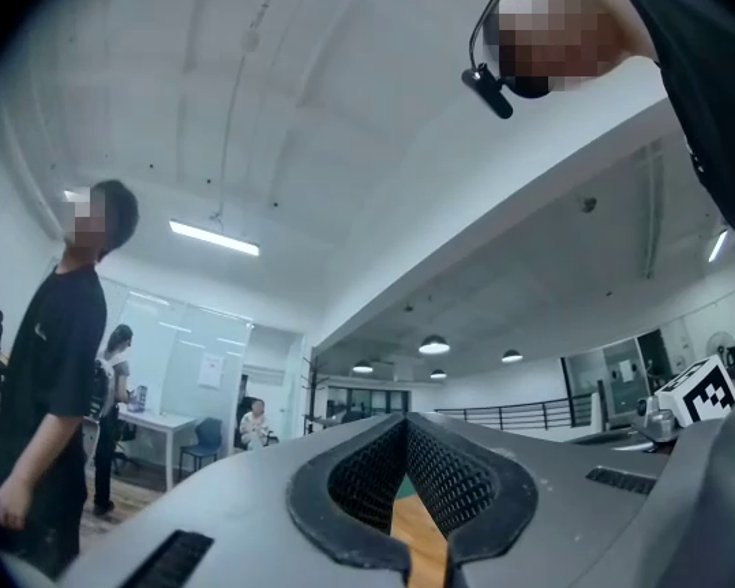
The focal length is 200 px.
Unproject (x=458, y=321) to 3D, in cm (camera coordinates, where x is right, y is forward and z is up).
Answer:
(231.7, 488.2, -68.0)

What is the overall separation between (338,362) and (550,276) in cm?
590.2

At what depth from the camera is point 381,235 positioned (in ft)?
7.790

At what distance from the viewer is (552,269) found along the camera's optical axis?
110.90 inches

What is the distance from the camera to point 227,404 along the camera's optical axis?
8.326 ft

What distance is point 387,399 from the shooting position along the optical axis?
6.947 meters

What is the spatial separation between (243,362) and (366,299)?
2.313 m

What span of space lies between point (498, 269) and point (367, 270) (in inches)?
93.84

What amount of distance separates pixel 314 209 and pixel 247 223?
1.218m

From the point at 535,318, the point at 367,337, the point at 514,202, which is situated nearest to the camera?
the point at 514,202

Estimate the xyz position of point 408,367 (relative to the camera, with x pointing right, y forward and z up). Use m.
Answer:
(1.248, 6.100, -2.311)

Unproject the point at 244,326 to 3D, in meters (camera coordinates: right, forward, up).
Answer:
(-2.026, 3.201, -0.499)

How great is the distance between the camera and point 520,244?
261.5cm

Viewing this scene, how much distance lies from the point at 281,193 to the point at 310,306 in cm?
200.5

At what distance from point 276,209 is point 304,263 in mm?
1239

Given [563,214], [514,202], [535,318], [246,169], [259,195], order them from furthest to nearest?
[535,318] → [259,195] → [246,169] → [563,214] → [514,202]

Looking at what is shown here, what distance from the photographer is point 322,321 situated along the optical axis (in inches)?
143.25

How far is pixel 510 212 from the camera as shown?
38.01 inches

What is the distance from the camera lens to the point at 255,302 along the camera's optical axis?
3.445 meters

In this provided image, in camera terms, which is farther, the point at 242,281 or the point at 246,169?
the point at 242,281

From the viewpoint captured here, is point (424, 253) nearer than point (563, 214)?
Yes

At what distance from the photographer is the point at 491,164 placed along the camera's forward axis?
1.087 m
